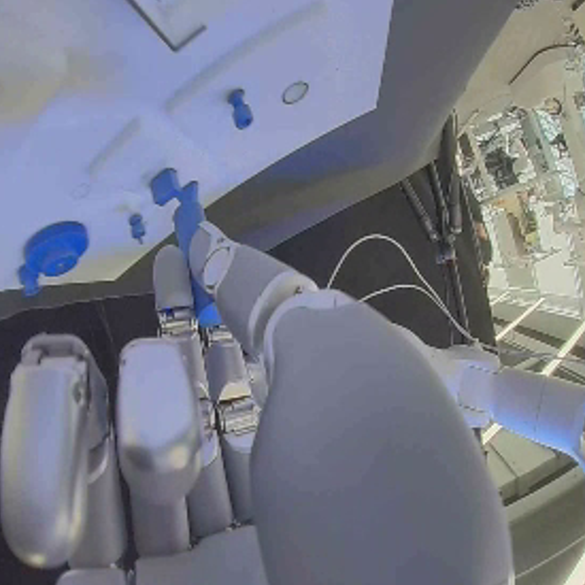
The spot at (184,158) sits 217mm from the camera.
The camera depth at the spot at (79,107) is 120mm.
Of the pair the spot at (337,160) and the spot at (241,92), the one farther out is the spot at (337,160).
In camera coordinates, the spot at (160,149) has a depth of 192mm.
